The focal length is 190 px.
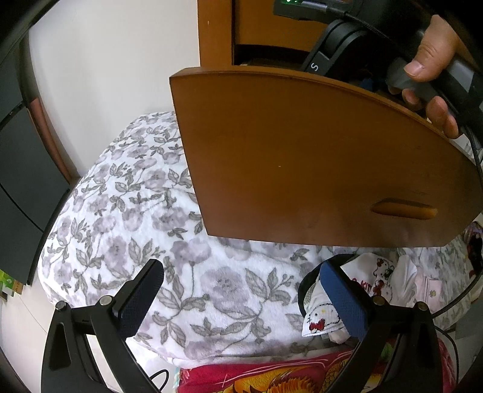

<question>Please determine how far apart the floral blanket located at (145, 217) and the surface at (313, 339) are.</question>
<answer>363 millimetres.</answer>
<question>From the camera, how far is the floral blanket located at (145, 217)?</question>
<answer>331 millimetres.</answer>
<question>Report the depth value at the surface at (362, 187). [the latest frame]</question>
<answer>104 millimetres.</answer>
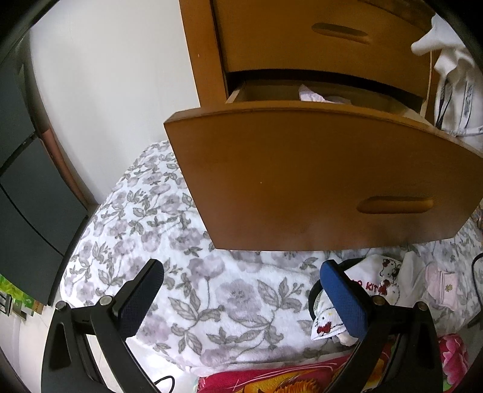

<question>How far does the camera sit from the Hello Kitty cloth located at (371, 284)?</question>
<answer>173 millimetres.</answer>
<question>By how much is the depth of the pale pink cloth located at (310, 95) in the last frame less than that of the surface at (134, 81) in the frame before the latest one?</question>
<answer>274 millimetres.</answer>
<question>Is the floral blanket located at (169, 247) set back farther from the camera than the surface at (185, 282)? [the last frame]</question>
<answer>Yes.</answer>
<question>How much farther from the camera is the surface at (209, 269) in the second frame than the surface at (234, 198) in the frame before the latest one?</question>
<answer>183 millimetres.</answer>
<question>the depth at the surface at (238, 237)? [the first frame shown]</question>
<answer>177 millimetres.</answer>
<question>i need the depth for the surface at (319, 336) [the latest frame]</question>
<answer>168 millimetres.</answer>
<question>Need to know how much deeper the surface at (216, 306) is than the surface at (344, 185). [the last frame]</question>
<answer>149 millimetres.</answer>
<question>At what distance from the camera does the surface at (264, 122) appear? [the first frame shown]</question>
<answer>81 millimetres.</answer>
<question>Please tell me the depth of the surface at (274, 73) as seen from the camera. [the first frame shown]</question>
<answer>62 millimetres.</answer>
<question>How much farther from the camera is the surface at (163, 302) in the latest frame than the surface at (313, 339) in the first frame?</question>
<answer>66 millimetres.</answer>
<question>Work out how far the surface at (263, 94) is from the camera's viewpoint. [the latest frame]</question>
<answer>329 millimetres.</answer>
